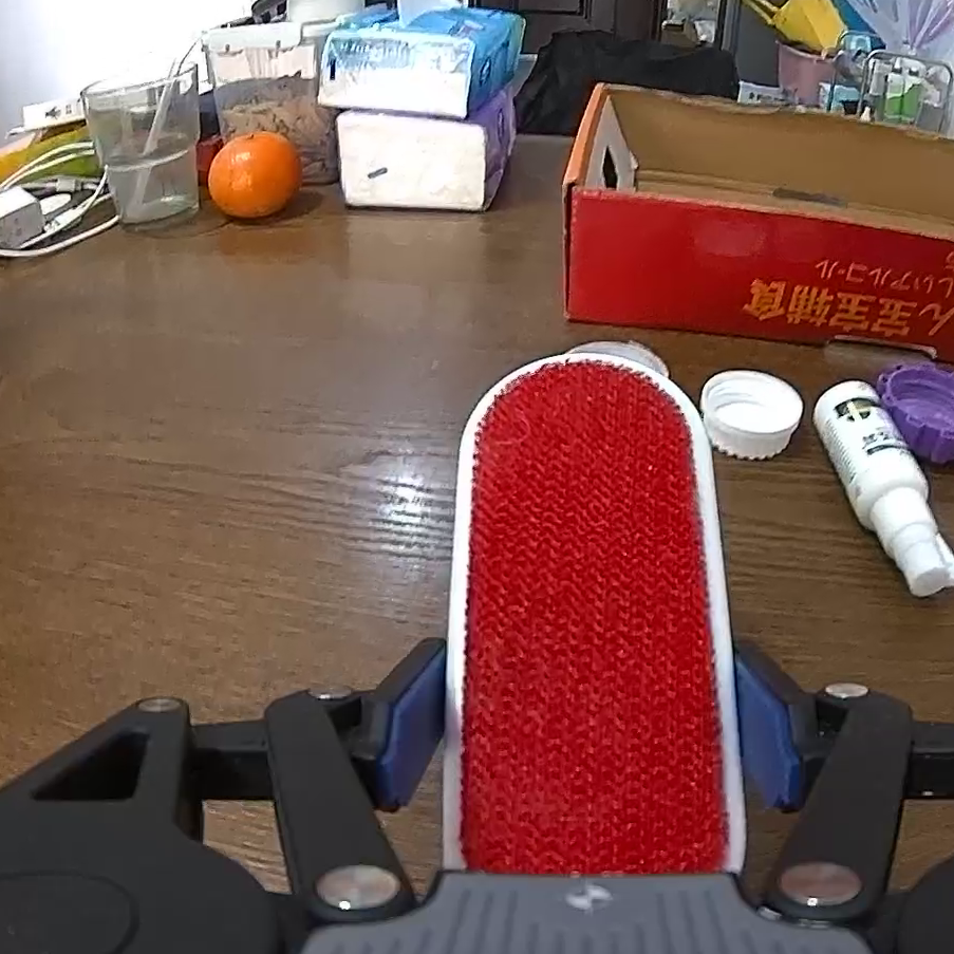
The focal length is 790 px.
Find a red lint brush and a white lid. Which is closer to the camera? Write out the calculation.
Red lint brush: pixel (590, 603), depth ≈ 13.1 cm
White lid: pixel (749, 414), depth ≈ 30.9 cm
Compare the depths: 13.1 < 30.9
Closer: red lint brush
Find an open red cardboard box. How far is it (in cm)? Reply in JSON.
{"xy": [808, 288], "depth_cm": 35.8}
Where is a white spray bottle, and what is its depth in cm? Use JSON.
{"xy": [875, 478], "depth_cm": 26.9}
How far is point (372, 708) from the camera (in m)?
0.103
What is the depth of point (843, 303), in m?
0.361
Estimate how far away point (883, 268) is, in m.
0.346
